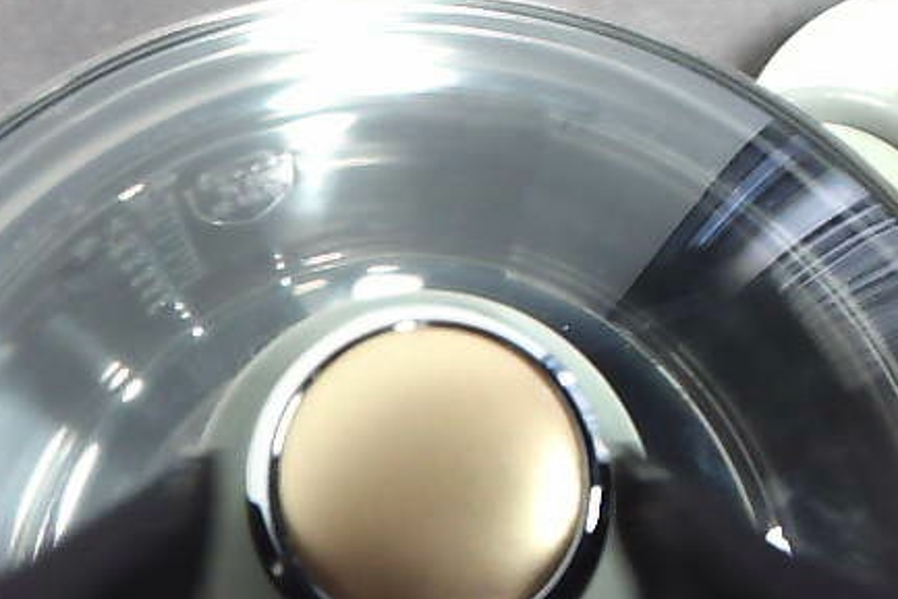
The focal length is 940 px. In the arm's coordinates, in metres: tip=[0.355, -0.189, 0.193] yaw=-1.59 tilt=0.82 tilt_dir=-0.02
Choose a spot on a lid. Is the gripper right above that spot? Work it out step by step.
Lid: pixel (283, 162)
Spot straight below the gripper: (415, 477)
Gap right in the image ≈ -0.029 m
Gap up in the image ≈ 0.082 m
Image right, in the arm's axes = (cos(yaw), sin(yaw)) = (cos(-1.59), sin(-1.59)) = (-0.019, -1.000)
Image up, in the arm's axes = (-sin(yaw), cos(yaw)) = (1.000, -0.019)
Move = gap right * image right + gap up * image up = -0.029 * (-0.019, -1.000) + 0.082 * (1.000, -0.019) = (0.083, 0.027) m
New position = tip + move = (0.355, -0.189) + (0.083, 0.027) = (0.438, -0.162) m
Distance to move = sqrt(0.083^2 + 0.027^2) = 0.087 m
Lined up (within 0.02 m)? 0.087 >= 0.02, so no
